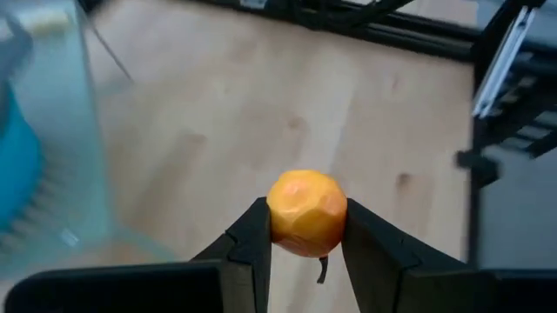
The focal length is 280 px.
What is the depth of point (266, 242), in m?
0.07
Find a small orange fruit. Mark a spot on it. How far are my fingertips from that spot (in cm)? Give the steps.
Where the fingertips would meet: pixel (306, 209), depth ~ 11.0 cm
Small orange fruit: pixel (306, 213), depth ~ 9.1 cm
Forward = object depth - fingertip depth = 9.1 - 11.0 = -1.9 cm
Right of the fingertips ~ -0.2 cm
Down from the fingertips ~ -0.2 cm
Total distance = sqrt(forward**2 + right**2 + down**2) = sqrt((-1.9)**2 + (-0.2)**2 + (-0.2)**2) = 1.9 cm
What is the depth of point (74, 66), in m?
0.29
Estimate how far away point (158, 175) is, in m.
0.39
